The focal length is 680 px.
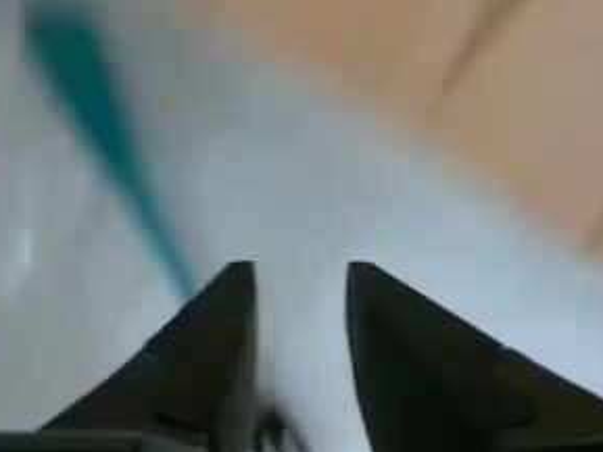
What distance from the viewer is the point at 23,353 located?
0.645 ft

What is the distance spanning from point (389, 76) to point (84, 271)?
4.09 inches

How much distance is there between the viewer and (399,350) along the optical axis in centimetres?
8.0

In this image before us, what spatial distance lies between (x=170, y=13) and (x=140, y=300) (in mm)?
84

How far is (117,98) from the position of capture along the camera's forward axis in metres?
0.177

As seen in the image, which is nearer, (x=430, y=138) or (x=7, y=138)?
(x=7, y=138)

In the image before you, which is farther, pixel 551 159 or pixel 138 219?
pixel 551 159

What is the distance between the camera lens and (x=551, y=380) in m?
0.071

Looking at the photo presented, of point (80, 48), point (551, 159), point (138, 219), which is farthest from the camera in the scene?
point (551, 159)

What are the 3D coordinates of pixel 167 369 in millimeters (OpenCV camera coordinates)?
(-14, 14, 69)

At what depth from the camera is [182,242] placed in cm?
19.6

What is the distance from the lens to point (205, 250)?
0.198 meters

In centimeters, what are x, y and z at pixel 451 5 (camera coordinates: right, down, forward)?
(4.2, -6.2, 19.0)

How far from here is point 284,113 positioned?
0.622 feet

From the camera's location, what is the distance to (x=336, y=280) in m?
0.212

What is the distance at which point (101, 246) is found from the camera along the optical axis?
0.625 ft

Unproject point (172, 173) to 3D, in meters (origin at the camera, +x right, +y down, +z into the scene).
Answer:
(-0.037, -0.015, 0.188)

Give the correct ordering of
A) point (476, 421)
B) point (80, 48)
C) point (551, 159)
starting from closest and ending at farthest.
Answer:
point (476, 421)
point (80, 48)
point (551, 159)

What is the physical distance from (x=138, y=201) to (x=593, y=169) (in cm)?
14.2

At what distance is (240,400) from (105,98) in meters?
0.127

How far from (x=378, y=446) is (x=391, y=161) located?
12.2 cm

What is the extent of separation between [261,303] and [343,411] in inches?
1.96

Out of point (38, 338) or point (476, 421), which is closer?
point (476, 421)
